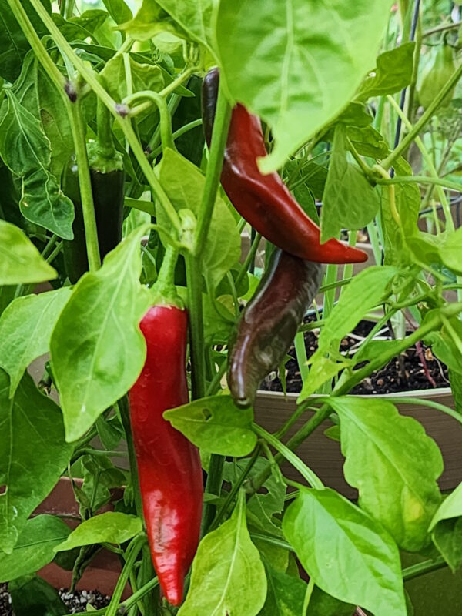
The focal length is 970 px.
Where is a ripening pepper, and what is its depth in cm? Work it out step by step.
Position in the image: (166, 450)
Edge pixels: (159, 306), (175, 604)
Span in pixels = sqrt((175 - 159)**2 + (604 - 306)**2) = 298 px
Physical span ~ 13.2 cm
Depth = focal length * physical span / span in pixels = 970 * 13.2 / 298 = 43.0 cm
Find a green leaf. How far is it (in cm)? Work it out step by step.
Position in the image: (101, 338)
Edge pixels: (71, 440), (136, 229)
Span in pixels = sqrt((136 - 71)**2 + (440 - 229)**2) = 221 px
Physical span ~ 7.7 cm
Depth = focal length * physical span / span in pixels = 970 * 7.7 / 221 = 33.8 cm
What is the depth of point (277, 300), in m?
0.433
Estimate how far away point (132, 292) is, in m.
0.345
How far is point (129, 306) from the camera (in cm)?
34.2
